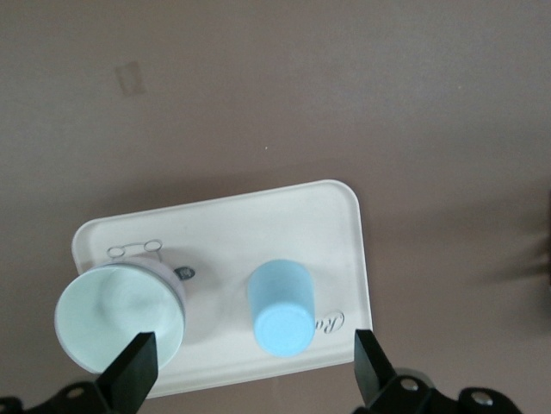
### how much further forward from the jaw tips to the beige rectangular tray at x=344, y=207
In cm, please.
20.2 centimeters.

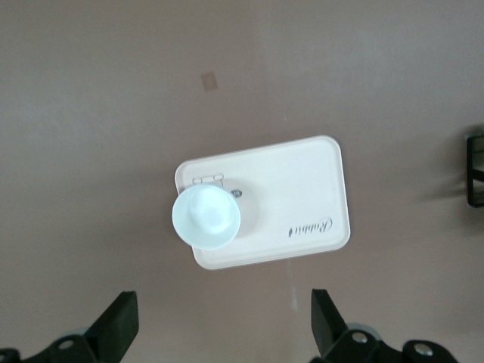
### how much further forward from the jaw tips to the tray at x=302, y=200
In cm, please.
38.7 centimeters.

